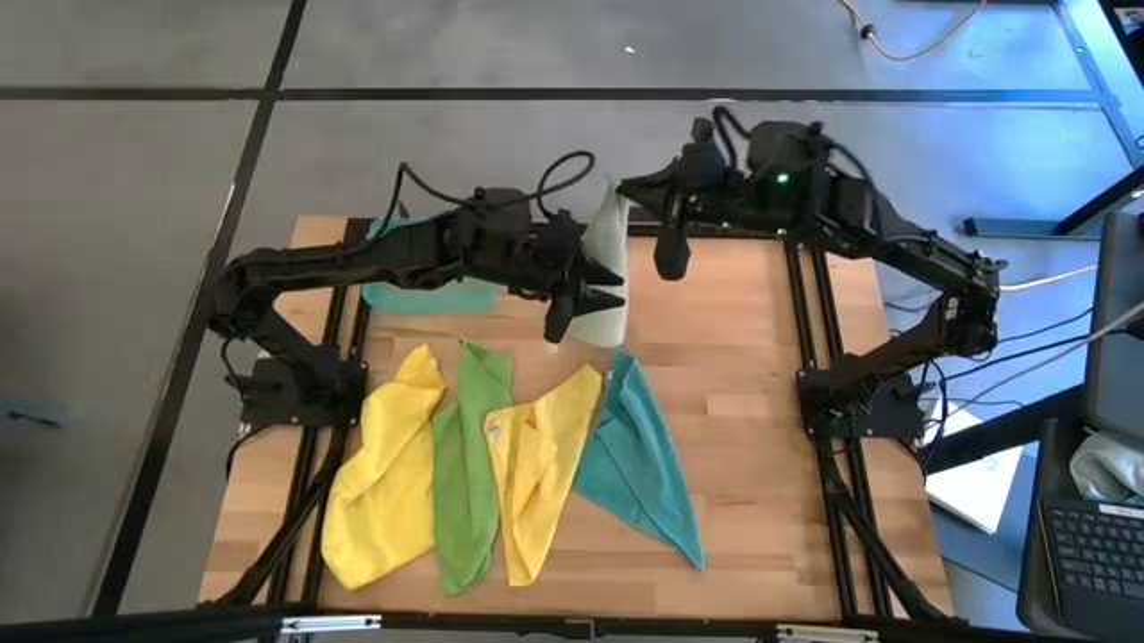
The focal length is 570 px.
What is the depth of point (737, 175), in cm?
61.0
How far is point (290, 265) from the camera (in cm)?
64.4
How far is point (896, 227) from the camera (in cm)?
58.8
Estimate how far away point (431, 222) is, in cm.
66.9
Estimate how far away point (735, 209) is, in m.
0.602
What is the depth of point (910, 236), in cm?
59.6
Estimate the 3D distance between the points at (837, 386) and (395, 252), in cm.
70.0
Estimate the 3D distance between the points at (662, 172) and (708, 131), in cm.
6.7
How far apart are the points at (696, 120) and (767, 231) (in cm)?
15.2
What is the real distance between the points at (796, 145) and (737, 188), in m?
0.087
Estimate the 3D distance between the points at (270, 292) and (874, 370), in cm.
82.6
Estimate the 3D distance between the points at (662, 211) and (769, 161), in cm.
13.6
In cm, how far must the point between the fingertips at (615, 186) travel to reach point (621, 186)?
1.1
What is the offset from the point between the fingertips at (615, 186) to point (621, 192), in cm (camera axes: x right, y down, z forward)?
0.6, 0.8, -0.7
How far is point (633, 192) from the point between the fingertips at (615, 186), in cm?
2.9
